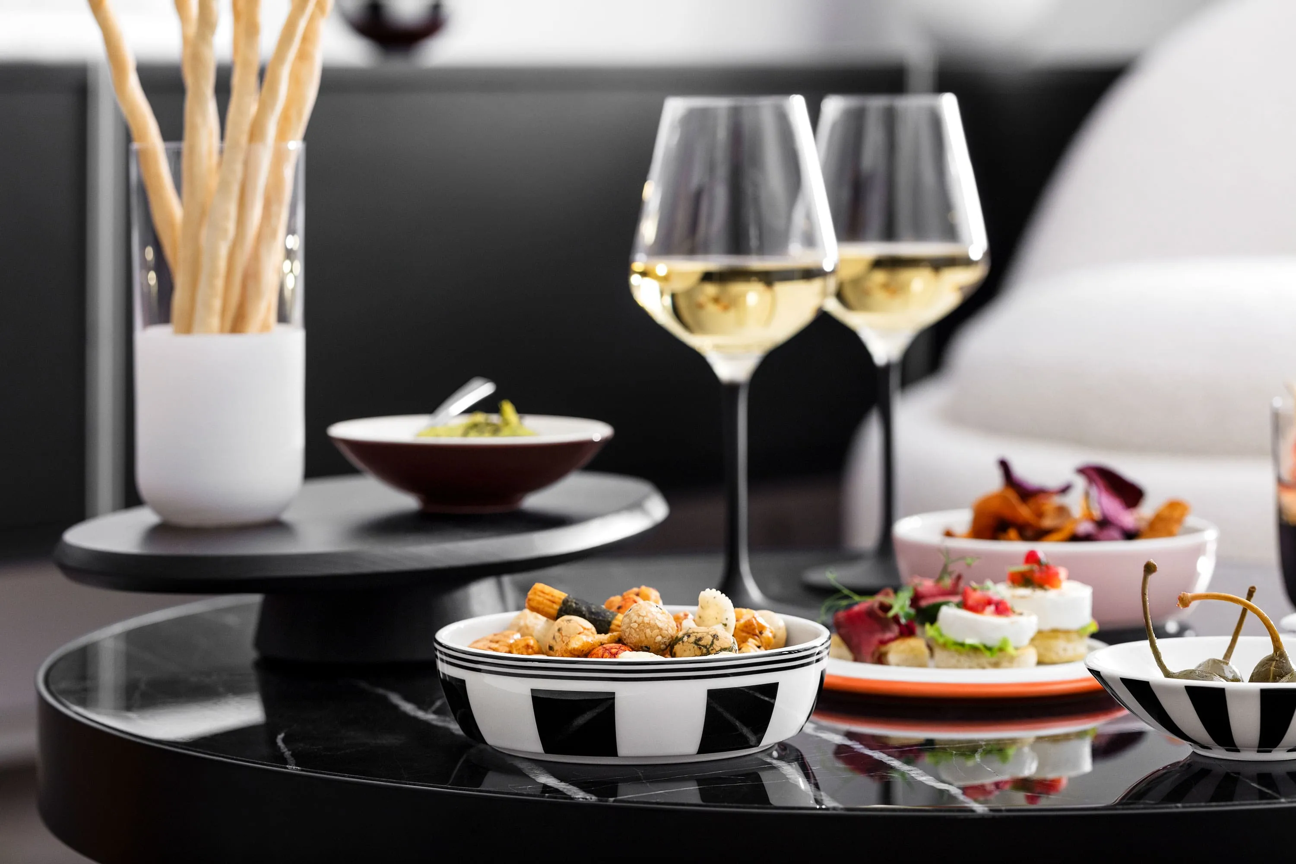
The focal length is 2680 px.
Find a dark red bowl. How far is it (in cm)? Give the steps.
Pixel: (468, 458)
Opposite edges: (333, 443), (590, 458)
Size in the image = √((590 − 333)² + (458 − 443)²) = 257 px
Actual size ≈ 12.1 cm
Distance = focal length × actual size / size in the image = 2680 × 12.1 / 257 = 126.2 cm
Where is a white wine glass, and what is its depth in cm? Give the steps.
Pixel: (735, 256)
Opposite edges: (735, 100), (735, 602)
Size in the image = 602 − 100 = 502 px
Actual size ≈ 23.5 cm
Distance = focal length × actual size / size in the image = 2680 × 23.5 / 502 = 125.5 cm
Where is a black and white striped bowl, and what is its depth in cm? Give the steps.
Pixel: (631, 697)
Opposite edges: (445, 693), (814, 701)
Size in the image = √((814 − 445)² + (701 − 693)²) = 369 px
Actual size ≈ 13.7 cm
Distance = focal length × actual size / size in the image = 2680 × 13.7 / 369 = 99.5 cm
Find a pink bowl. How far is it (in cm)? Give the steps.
Pixel: (1076, 557)
Opposite edges: (897, 544), (1208, 577)
Size in the image = √((1208 − 897)² + (577 − 544)²) = 313 px
Actual size ≈ 14.5 cm
Distance = focal length × actual size / size in the image = 2680 × 14.5 / 313 = 124.2 cm
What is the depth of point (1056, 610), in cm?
114.9
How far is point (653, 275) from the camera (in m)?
1.273
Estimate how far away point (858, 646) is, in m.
1.151
